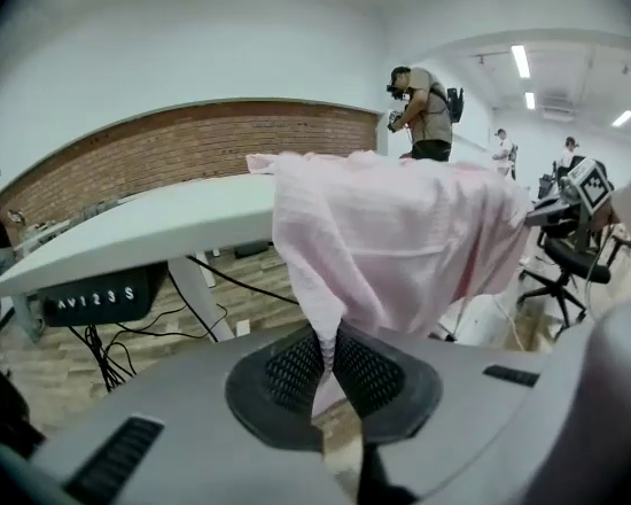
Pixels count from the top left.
How far into the scene is the spot at [348, 130], counting from the camera? Round it.

About 173 centimetres from the camera.

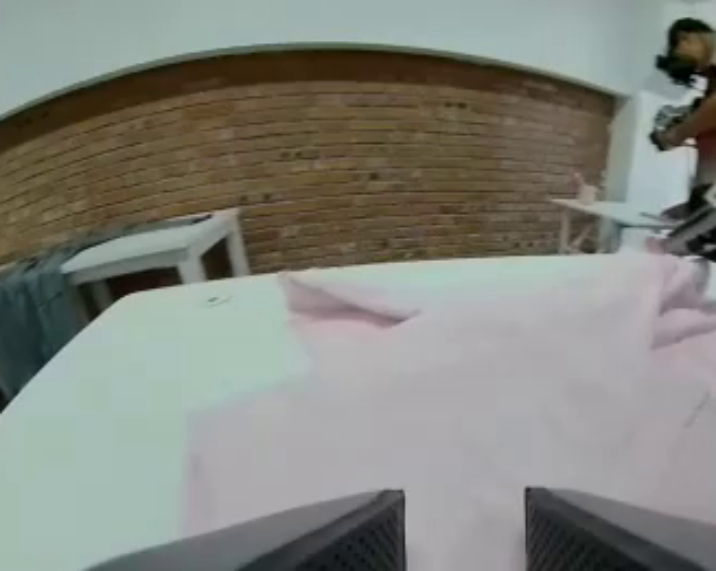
How far into the scene is the spot at [502, 44], counting from the camera? Round it.

About 131 centimetres from the camera.

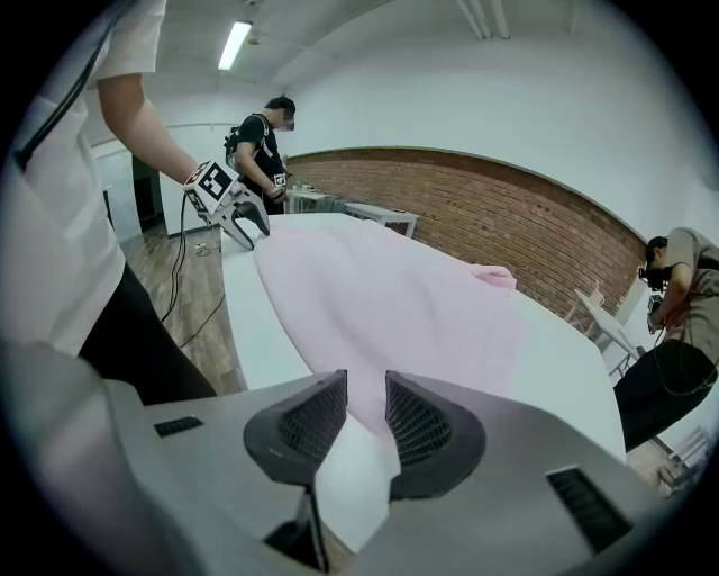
How far into the scene is the spot at [315, 146], counting from the camera? Round it.

About 219 centimetres from the camera.

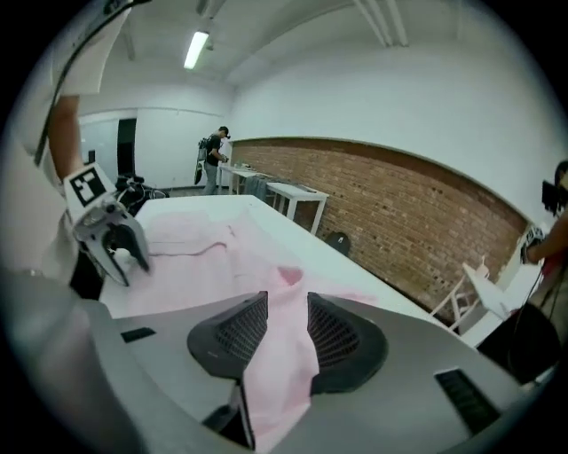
How far into the scene is the spot at [260, 164], counting from the camera? Round it.

About 250 centimetres from the camera.

